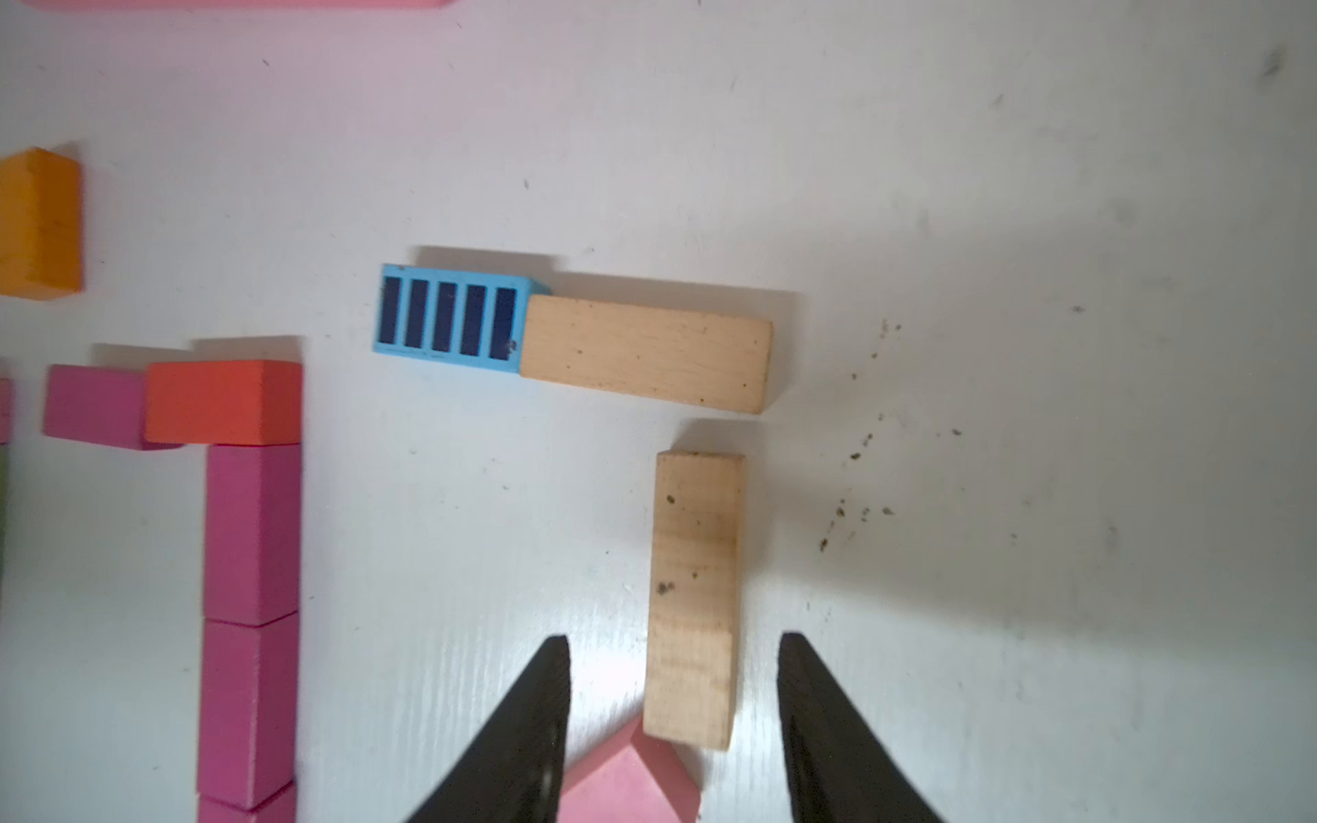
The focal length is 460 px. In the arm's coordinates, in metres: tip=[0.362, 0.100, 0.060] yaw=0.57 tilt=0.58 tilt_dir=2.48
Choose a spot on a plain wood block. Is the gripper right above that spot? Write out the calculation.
Plain wood block: at (695, 571)
Where the gripper would land: (694, 610)
Error right in the image ~ 0.001 m
Error up in the image ~ 0.010 m
Image right, in the arm's axes = (cos(yaw), sin(yaw)) = (cos(0.57), sin(0.57)) = (0.842, 0.540)
Image up, in the arm's axes = (-sin(yaw), cos(yaw)) = (-0.540, 0.842)
Move = error right * image right + error up * image up = 0.001 * (0.842, 0.540) + 0.010 * (-0.540, 0.842) = (-0.005, 0.009) m
New position = tip + move = (0.362, 0.100) + (-0.005, 0.009) = (0.357, 0.109) m
Length of the move = sqrt((-0.005)**2 + 0.009**2) = 0.010 m
Lined up (within 0.02 m)? 0.010 < 0.02, so yes
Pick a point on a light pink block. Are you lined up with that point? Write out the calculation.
Light pink block: at (631, 780)
Where the gripper would land: (694, 610)
Error right in the image ~ -0.020 m
Error up in the image ~ -0.050 m
Image right, in the arm's axes = (cos(yaw), sin(yaw)) = (cos(0.57), sin(0.57)) = (0.842, 0.540)
Image up, in the arm's axes = (-sin(yaw), cos(yaw)) = (-0.540, 0.842)
Move = error right * image right + error up * image up = -0.020 * (0.842, 0.540) + (-0.050) * (-0.540, 0.842) = (0.010, -0.053) m
New position = tip + move = (0.362, 0.100) + (0.010, -0.053) = (0.372, 0.047) m
Length of the move = sqrt(0.010**2 + (-0.053)**2) = 0.054 m
Lined up (within 0.02 m)? 0.054 >= 0.02, so no
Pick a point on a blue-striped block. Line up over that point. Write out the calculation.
Blue-striped block: at (449, 316)
Where the gripper would land: (694, 610)
Error right in the image ~ -0.079 m
Error up in the image ~ 0.080 m
Image right, in the arm's axes = (cos(yaw), sin(yaw)) = (cos(0.57), sin(0.57)) = (0.842, 0.540)
Image up, in the arm's axes = (-sin(yaw), cos(yaw)) = (-0.540, 0.842)
Move = error right * image right + error up * image up = -0.079 * (0.842, 0.540) + 0.080 * (-0.540, 0.842) = (-0.110, 0.025) m
New position = tip + move = (0.362, 0.100) + (-0.110, 0.025) = (0.252, 0.125) m
Length of the move = sqrt((-0.110)**2 + 0.025**2) = 0.113 m
Lined up to begin with (within 0.02 m)? 0.113 >= 0.02, so no
